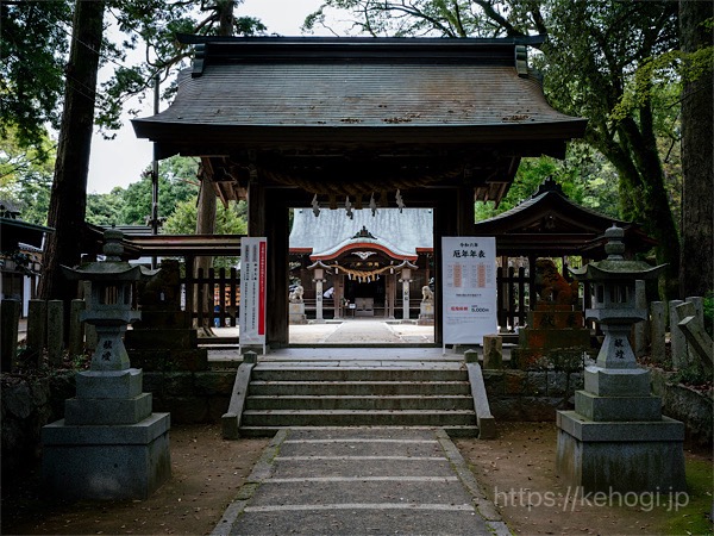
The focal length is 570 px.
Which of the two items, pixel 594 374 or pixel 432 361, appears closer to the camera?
pixel 594 374

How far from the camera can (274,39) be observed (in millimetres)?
11922

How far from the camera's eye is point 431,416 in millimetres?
7816

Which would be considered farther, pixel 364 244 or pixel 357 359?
pixel 364 244

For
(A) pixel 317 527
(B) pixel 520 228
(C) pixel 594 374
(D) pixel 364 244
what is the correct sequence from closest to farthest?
(A) pixel 317 527
(C) pixel 594 374
(B) pixel 520 228
(D) pixel 364 244

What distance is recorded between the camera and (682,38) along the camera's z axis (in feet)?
34.0

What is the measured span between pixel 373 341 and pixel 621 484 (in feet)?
28.4

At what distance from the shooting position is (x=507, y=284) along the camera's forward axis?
40.8 feet

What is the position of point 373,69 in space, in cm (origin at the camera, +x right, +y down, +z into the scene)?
(33, -411, 1173)

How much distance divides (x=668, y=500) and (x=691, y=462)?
1.55m

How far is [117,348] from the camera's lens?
5672 millimetres

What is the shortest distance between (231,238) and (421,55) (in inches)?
218

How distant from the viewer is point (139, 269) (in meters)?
5.88

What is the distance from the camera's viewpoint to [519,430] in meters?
8.01

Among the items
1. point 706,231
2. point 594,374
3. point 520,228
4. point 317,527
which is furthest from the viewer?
point 520,228

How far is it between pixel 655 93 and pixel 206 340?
37.8ft

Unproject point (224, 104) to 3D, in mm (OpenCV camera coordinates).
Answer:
(-2388, -2944, 10172)

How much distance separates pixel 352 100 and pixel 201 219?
8.29 meters

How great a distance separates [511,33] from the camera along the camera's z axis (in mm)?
17609

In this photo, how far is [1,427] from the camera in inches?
225

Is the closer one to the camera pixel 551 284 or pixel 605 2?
pixel 551 284

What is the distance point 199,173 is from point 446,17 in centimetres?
1191

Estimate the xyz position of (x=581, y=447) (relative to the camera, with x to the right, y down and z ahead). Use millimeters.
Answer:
(2135, 1704, 5379)
